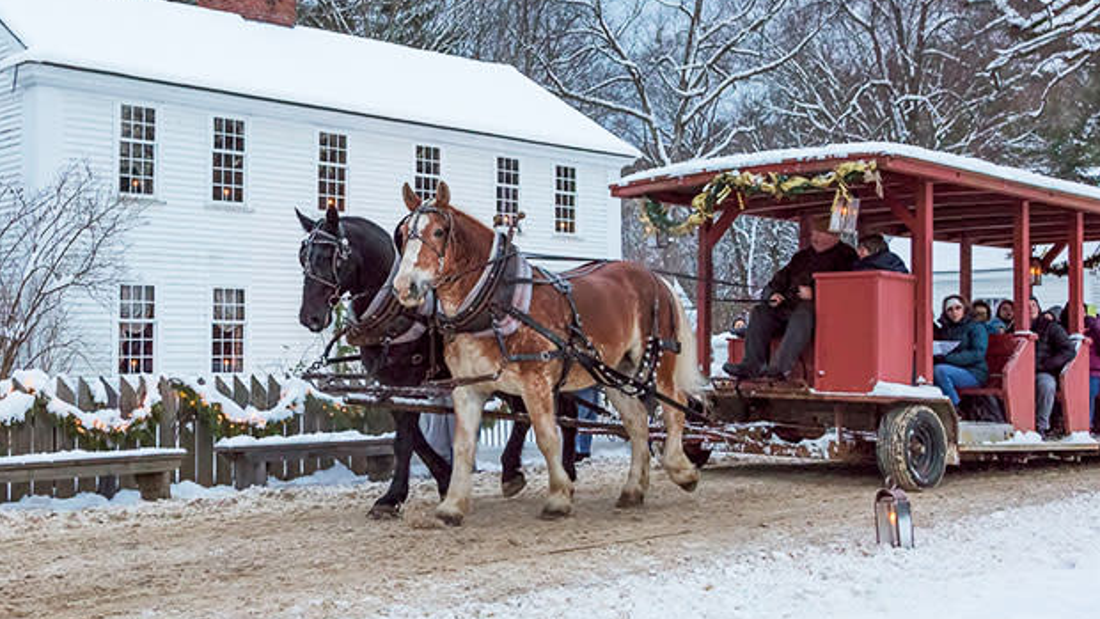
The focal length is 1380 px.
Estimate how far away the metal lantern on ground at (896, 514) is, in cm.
817.2
